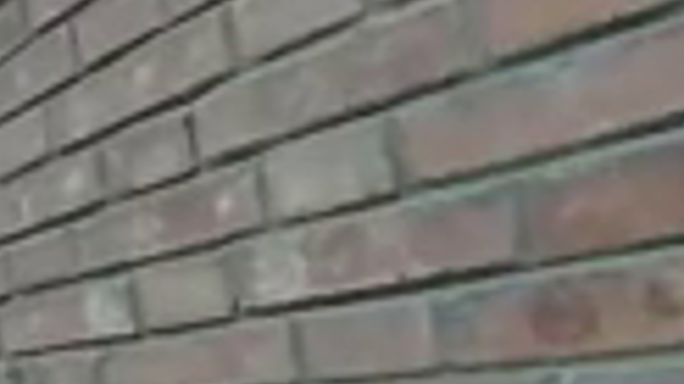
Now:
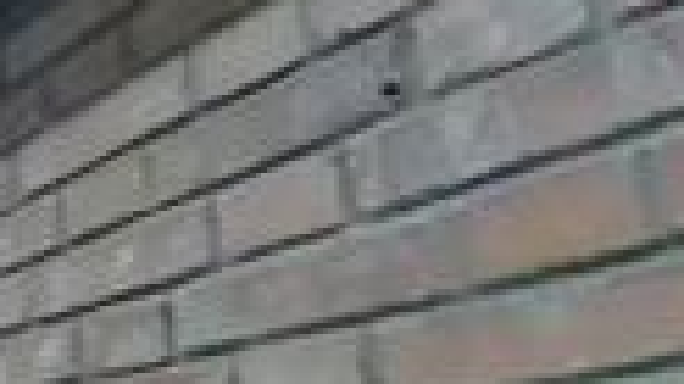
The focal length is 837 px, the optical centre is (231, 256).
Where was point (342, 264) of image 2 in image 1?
[361, 54]
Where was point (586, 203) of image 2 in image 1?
out of view
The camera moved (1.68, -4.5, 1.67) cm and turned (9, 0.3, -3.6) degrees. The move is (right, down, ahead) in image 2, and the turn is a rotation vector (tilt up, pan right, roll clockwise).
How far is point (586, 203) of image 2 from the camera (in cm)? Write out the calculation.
Same point in image 1: out of view, so can't triangulate
Depth ≈ 41.7 cm
